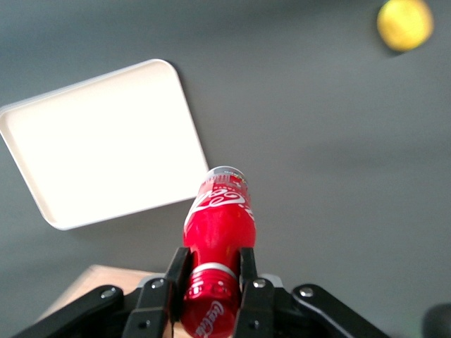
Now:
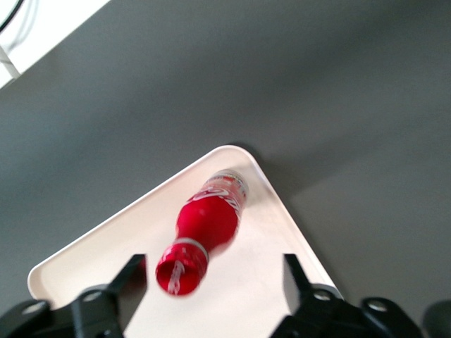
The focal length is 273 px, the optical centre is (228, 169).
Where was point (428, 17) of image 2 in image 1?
[297, 20]
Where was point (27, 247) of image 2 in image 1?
[0, 95]
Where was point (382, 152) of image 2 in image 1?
[253, 95]
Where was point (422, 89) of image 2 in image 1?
[284, 63]
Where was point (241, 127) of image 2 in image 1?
[173, 52]
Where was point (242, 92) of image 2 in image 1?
[179, 29]
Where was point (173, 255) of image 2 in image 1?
moved
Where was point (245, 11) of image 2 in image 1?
out of view
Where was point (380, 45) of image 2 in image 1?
[268, 27]
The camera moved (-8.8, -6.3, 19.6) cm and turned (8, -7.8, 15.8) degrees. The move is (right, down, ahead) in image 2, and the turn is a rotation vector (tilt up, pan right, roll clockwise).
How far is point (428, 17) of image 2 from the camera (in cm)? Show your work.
In image 1: (297, 20)
Lens distortion: small
Without the rotation = (297, 20) rotated by (-8, 7.8, -15.8) degrees = (294, 45)
Shift in x = 294 − 428 = -134 px
Pixels from centre = 294 − 228 = 66 px
Depth = (focal length × move right − pixels from centre × move ahead) ÷ shift = (273 × (-8.8) − 66 × 19.6) ÷ (-134) = (-2402.4 − 1293.6) ÷ (-134) = -3696 ÷ (-134) = 27.6 cm
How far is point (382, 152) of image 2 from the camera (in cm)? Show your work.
In image 1: (253, 95)
Lens distortion: small
Without the rotation = (253, 95) rotated by (-8, 7.8, -15.8) degrees = (274, 124)
Shift in x = 274 − 382 = -108 px
Pixels from centre = 274 − 228 = 46 px
Depth = (focal length × move right − pixels from centre × move ahead) ÷ shift = (273 × (-8.8) − 46 × 19.6) ÷ (-108) = (-2402.4 − 901.6) ÷ (-108) = -3304 ÷ (-108) = 30.6 cm
